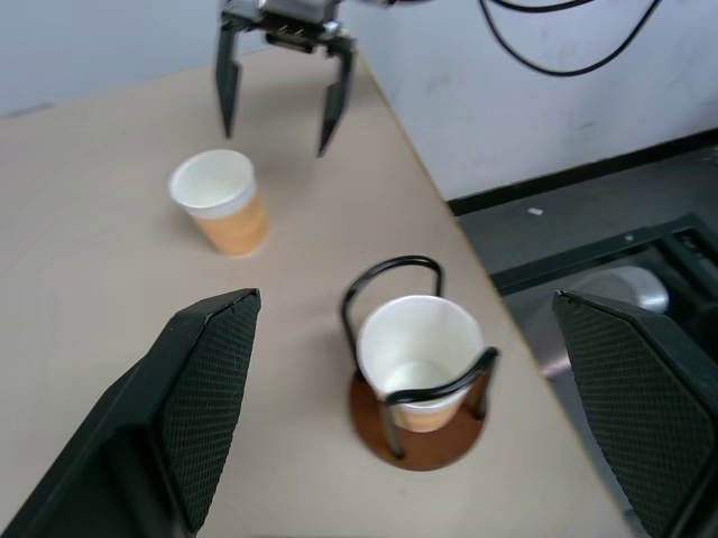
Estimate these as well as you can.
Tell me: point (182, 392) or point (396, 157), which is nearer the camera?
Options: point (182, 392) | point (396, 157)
point (182, 392)
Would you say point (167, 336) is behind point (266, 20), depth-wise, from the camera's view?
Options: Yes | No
No
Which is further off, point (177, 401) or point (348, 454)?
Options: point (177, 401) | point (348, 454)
point (348, 454)
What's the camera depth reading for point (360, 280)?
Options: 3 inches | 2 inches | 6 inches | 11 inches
11 inches
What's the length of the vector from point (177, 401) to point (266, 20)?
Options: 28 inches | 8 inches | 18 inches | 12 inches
12 inches
